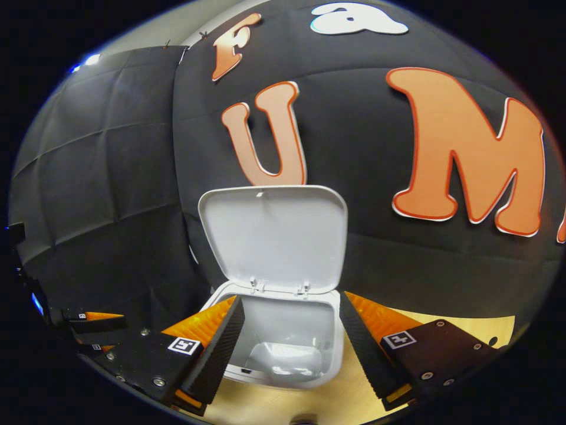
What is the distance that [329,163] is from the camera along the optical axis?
1.152ft

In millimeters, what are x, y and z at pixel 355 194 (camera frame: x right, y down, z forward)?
(140, -40, 346)

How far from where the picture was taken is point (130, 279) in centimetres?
56.2

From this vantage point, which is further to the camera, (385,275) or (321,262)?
(385,275)

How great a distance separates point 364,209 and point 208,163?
0.502m

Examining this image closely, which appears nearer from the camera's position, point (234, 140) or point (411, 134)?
point (411, 134)

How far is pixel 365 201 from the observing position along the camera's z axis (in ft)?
1.114

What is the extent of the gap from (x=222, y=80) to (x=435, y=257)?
0.766 meters

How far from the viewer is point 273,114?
13.54 inches

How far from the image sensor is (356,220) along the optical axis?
0.368 meters

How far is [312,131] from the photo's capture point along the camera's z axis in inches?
13.38

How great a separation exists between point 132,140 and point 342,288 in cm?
94.3

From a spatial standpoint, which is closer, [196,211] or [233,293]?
[233,293]

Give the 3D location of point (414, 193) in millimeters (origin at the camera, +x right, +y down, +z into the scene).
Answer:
(225, -38, 266)

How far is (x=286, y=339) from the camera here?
13.86 inches

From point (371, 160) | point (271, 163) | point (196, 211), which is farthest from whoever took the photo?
point (196, 211)

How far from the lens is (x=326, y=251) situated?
23.8 cm

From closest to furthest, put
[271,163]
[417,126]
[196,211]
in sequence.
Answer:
[417,126], [271,163], [196,211]

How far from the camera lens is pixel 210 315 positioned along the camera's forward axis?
0.105 m

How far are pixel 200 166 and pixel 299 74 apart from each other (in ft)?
1.534

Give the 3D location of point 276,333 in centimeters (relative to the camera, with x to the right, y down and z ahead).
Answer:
(-1.6, 30.8, 34.7)

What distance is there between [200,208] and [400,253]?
1.246 feet

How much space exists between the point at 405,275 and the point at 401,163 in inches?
10.81
